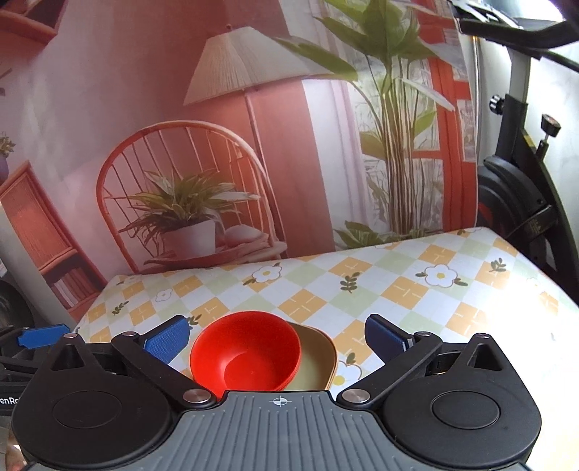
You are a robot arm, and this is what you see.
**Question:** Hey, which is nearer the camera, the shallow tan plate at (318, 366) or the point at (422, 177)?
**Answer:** the shallow tan plate at (318, 366)

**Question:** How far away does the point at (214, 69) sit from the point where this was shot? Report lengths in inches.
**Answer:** 16.3 in

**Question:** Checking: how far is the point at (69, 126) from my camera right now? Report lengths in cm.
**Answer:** 42.3 cm

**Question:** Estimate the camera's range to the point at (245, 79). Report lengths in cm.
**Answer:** 43.3 cm

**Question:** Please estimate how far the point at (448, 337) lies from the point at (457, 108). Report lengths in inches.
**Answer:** 19.7 in

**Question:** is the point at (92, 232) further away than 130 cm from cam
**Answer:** no

